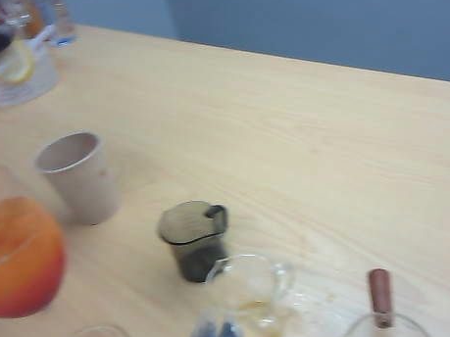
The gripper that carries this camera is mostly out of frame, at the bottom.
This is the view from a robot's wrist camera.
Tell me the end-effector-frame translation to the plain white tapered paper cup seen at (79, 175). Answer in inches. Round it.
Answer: Measured from the fingertips in the gripper's frame, the plain white tapered paper cup seen at (79, 175) lies 8 inches to the left, 8 inches down and 14 inches forward.
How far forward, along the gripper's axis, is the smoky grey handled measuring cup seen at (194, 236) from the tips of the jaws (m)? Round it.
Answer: That'd be 0.27 metres.
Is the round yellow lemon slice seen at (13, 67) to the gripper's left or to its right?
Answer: Left, I think.
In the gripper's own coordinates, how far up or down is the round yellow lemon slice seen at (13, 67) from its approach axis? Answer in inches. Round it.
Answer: The TCP, moving up or down in gripper coordinates to center on the round yellow lemon slice seen at (13, 67), needs to go 3 inches down.
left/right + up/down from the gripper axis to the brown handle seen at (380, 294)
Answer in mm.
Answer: The sideways and vertical offset from the gripper's axis to the brown handle seen at (380, 294) is 99 millimetres to the right and 191 millimetres down.
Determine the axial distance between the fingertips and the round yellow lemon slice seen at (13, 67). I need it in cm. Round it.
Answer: 36 centimetres from the fingertips.
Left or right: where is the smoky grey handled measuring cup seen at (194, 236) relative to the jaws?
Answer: Confirmed: left.
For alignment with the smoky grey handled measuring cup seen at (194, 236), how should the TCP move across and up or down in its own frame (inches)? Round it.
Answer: The alignment correction needed for the smoky grey handled measuring cup seen at (194, 236) in the gripper's frame is 2 inches to the left and 9 inches down.
